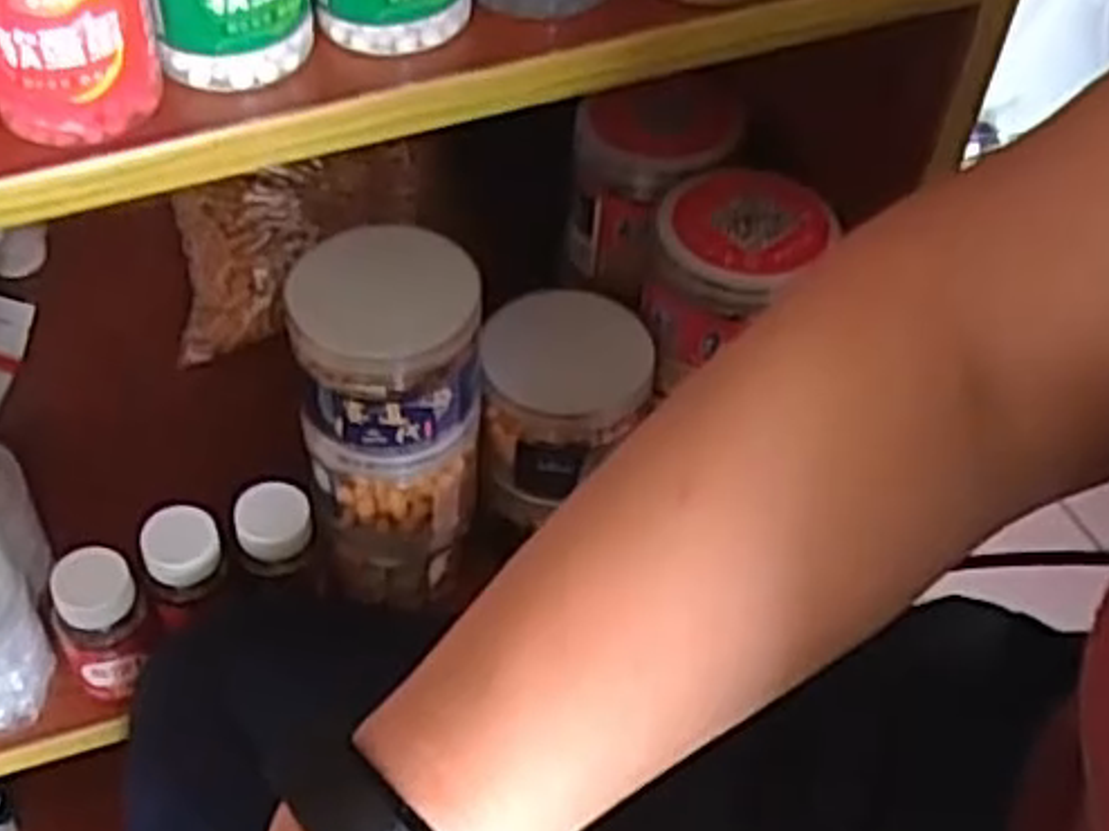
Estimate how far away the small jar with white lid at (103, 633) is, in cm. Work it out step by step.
Endpoints: (92, 545), (105, 700)
Actual size ≈ 7.5 cm
Size in the image = √((105 − 92)² + (700 − 545)²) = 156 px
Focal length ≈ 1310 px
Depth = focal length × actual size ÷ size in the image = 1310 × 7.5 ÷ 156 = 63.0 cm
